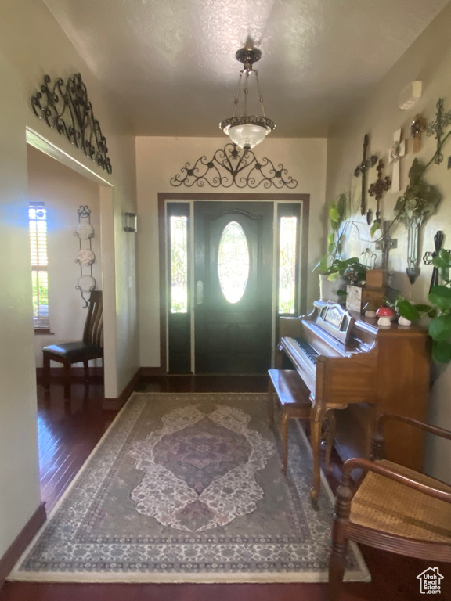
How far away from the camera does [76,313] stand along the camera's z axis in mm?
4375

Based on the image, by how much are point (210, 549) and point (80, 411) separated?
2.11m

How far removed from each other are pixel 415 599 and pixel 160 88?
141 inches

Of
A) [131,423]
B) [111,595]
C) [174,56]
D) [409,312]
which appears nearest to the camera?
[111,595]

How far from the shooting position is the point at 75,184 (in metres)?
4.20

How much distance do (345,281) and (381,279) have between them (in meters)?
0.40

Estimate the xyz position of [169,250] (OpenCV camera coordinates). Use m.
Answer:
(-0.67, -0.59, 4.40)

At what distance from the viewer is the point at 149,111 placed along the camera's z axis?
3447mm

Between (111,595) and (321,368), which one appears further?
(321,368)

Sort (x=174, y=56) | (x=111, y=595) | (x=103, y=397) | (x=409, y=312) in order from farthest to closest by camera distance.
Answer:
1. (x=103, y=397)
2. (x=174, y=56)
3. (x=409, y=312)
4. (x=111, y=595)

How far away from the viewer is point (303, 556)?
182 centimetres

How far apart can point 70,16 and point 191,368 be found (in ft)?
11.4

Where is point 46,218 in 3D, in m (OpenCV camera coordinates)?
(-2.07, -0.95, 4.28)

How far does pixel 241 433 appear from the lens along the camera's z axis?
3.04m

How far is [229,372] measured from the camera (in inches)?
179

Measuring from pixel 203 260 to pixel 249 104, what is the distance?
1.73 meters

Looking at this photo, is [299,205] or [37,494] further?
[299,205]

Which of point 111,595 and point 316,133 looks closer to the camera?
point 111,595

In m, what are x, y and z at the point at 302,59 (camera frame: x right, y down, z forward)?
(0.53, -1.67, 2.55)

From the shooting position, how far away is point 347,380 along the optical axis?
2.04 metres

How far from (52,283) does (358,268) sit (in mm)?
3437

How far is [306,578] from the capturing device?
5.56 ft

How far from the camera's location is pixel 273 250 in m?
4.36
